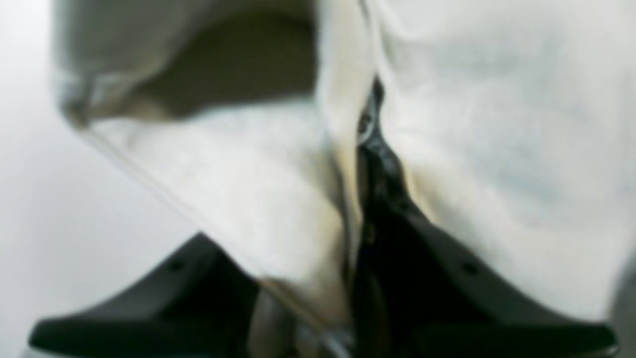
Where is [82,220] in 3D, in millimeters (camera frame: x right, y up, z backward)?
(-90, -14, -99)

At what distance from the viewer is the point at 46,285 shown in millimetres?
103

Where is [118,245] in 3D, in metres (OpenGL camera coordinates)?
(-0.080, -0.025, -0.104)

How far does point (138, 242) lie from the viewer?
105 mm

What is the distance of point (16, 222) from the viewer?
0.095 meters

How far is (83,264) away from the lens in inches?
4.09

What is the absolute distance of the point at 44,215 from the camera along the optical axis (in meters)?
0.096

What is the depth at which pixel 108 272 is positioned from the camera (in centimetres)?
10.7

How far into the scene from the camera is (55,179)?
9.4 centimetres

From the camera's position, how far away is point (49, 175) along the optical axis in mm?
93

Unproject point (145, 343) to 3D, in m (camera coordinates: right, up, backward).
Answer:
(-0.026, -0.024, -0.039)

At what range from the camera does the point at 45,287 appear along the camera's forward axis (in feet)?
0.339
